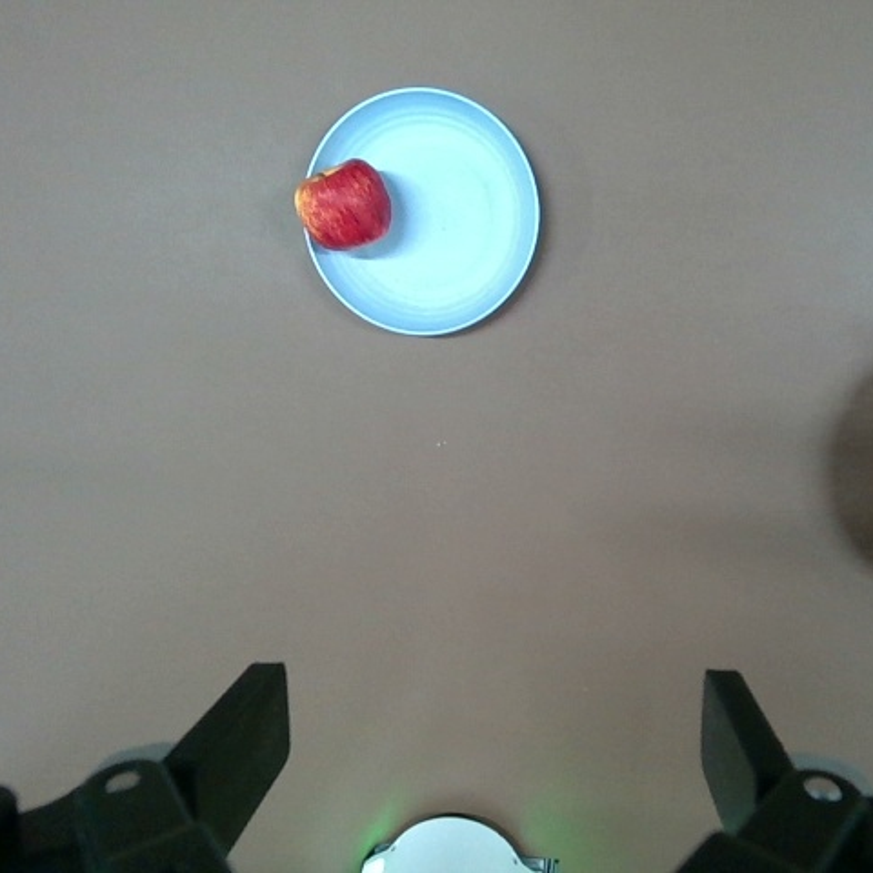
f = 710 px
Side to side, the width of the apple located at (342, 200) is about 0.070 meters.
